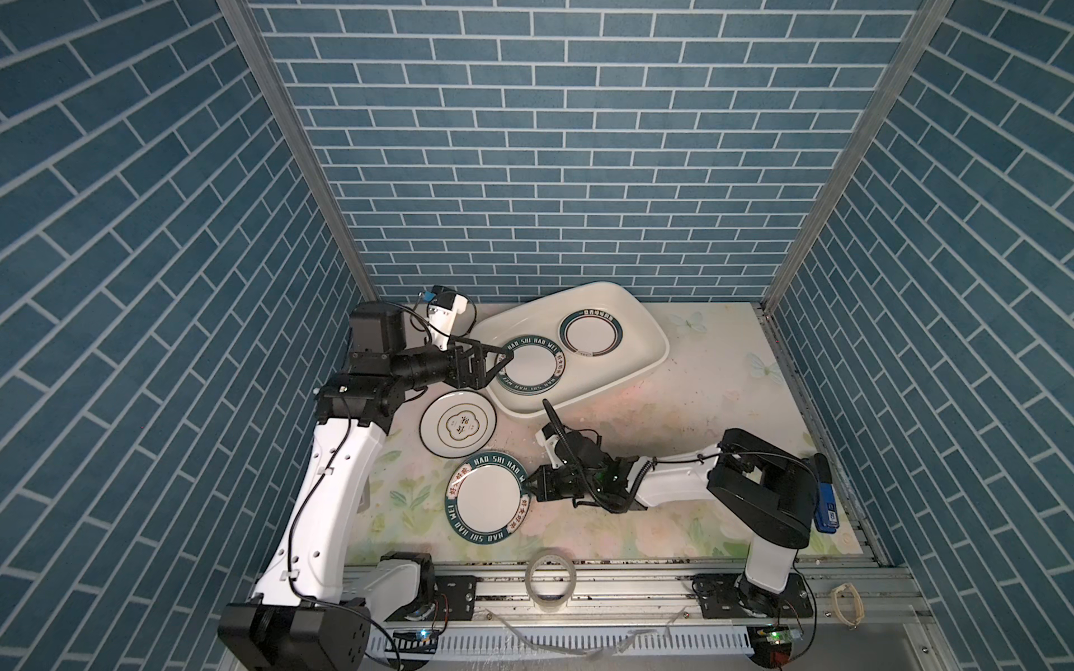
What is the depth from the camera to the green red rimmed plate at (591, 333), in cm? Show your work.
Edge pixels: (559, 333), (623, 333)
Physical size ≈ 18.1 cm
Size in the image = 623 - 559 = 64 px
Focal length ≈ 410 px
Depth = focal length × physical size / size in the image = 410 × 18.1 / 64 = 116.0 cm
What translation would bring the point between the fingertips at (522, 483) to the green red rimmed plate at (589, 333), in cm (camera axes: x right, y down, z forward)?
16.3, -31.8, 31.0
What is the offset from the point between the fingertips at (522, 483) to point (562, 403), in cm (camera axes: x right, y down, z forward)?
8.3, -15.6, 6.4
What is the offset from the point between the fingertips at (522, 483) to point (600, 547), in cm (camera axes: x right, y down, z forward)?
15.7, 11.0, -4.1
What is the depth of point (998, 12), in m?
0.62
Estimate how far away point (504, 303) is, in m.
1.24
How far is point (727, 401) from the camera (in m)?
1.03
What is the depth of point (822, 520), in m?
0.83
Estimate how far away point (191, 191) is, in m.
0.63
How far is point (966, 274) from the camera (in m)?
0.67
